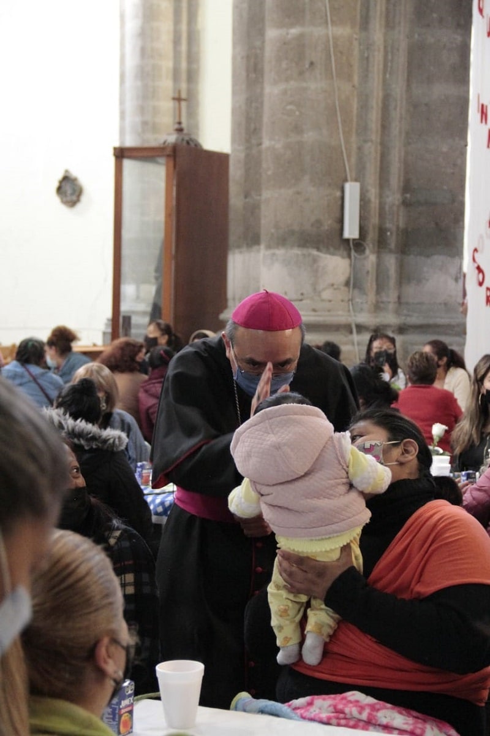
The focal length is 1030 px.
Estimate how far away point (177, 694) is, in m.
2.34
